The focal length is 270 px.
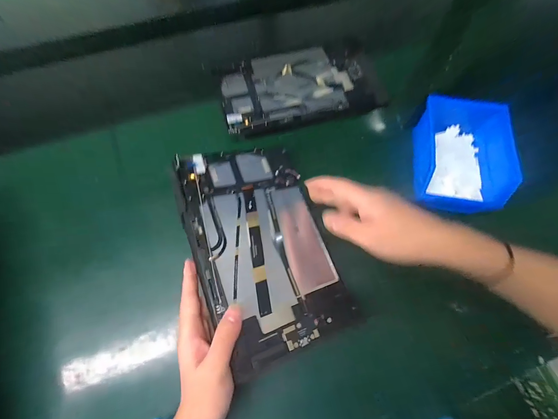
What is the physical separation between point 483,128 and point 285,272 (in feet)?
1.170

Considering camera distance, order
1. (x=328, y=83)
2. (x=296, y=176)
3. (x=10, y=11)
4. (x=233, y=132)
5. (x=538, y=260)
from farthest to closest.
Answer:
(x=10, y=11)
(x=328, y=83)
(x=233, y=132)
(x=296, y=176)
(x=538, y=260)

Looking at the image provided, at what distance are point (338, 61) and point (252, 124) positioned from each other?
0.196 metres

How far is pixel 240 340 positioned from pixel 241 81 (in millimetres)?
382

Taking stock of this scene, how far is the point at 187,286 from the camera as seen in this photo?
0.889 ft

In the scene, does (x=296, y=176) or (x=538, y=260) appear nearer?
(x=538, y=260)

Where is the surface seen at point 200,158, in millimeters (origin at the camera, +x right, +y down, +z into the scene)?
(-95, -61, 324)

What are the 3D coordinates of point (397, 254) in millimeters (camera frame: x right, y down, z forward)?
(109, 41, 246)

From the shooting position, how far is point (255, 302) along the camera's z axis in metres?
0.277

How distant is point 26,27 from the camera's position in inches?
48.41

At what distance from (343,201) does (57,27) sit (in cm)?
176.3

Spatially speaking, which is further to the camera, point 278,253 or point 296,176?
point 296,176

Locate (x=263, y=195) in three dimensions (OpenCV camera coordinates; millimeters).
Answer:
(-19, -17, 333)

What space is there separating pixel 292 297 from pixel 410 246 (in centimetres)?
13.1

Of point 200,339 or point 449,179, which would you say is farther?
point 449,179

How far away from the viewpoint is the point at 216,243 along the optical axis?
288 millimetres

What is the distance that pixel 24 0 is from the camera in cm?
116.1

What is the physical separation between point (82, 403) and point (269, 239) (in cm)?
25.5

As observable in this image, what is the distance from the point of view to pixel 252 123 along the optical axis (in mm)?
411

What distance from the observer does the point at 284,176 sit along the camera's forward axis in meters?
0.358

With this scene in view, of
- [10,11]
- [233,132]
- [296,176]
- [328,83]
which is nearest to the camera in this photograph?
[296,176]

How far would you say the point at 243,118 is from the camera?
41.2 centimetres

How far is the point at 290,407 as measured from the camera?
0.310m
